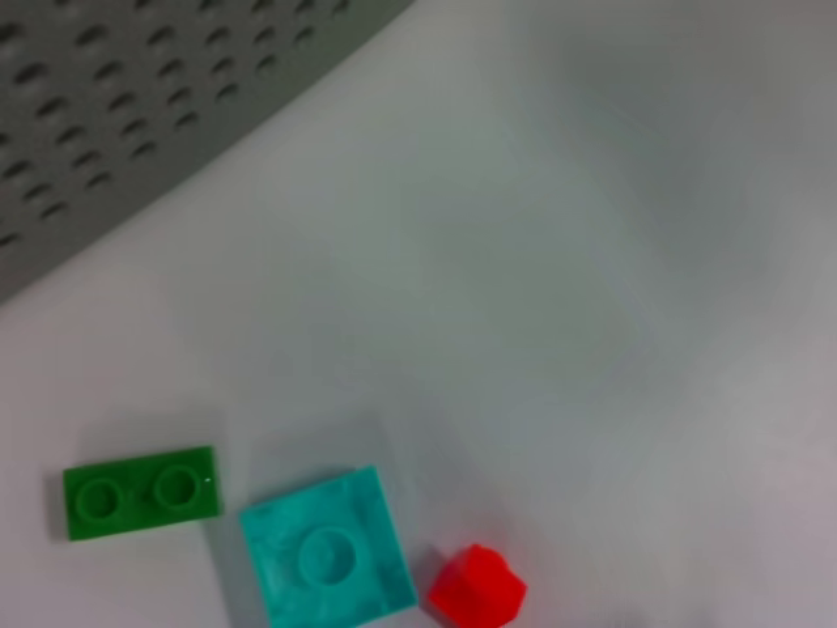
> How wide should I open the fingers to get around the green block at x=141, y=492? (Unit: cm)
roughly 1.5 centimeters
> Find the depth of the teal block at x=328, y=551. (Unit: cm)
roughly 17.7 centimeters
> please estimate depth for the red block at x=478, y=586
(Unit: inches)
roughly 6.9 inches
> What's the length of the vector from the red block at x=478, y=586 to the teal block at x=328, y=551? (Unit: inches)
roughly 1.3 inches
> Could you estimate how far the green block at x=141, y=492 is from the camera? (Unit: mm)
roughly 173 millimeters
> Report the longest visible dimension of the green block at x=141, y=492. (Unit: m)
roughly 0.031 meters
